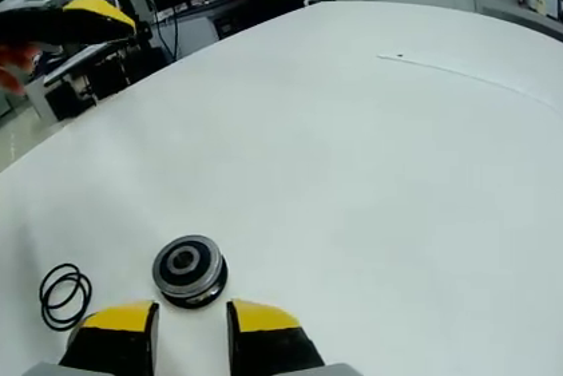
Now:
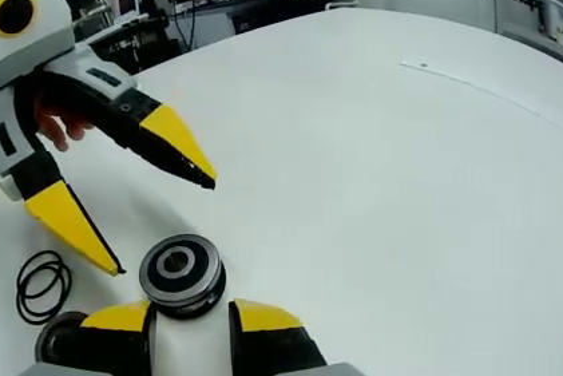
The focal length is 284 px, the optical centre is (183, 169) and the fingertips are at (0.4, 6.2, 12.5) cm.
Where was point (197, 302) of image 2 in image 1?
[203, 293]
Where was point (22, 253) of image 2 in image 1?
[41, 267]
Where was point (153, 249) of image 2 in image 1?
[163, 250]
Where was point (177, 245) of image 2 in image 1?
[184, 245]
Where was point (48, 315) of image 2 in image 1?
[73, 320]
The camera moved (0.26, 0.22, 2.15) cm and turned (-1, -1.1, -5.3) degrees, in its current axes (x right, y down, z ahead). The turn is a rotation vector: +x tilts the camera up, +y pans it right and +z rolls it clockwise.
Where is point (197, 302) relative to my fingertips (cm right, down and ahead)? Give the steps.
Match in image 1: (203, 293)
Lens distortion: too large to triangulate
Depth by eye ≈ 11.8 cm
Right of the camera ≈ 0.6 cm
Down from the camera ≈ 6.0 cm
From the fingertips = (right, down, depth) − fingertips = (0.6, 6.0, 11.8) − (0.4, 6.2, 12.5) = (0.2, -0.2, -0.7) cm
Between the fingers? yes
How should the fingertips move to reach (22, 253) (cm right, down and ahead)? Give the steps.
Match in image 1: (41, 267)
Lens distortion: too large to triangulate
Depth by eye ≈ 20.0 cm
Right of the camera ≈ -13.3 cm
Down from the camera ≈ 7.0 cm
From the fingertips = (right, down, depth) − fingertips = (-13.3, 7.0, 20.0) − (0.4, 6.2, 12.5) = (-13.7, 0.8, 7.5) cm
Between the fingers? no
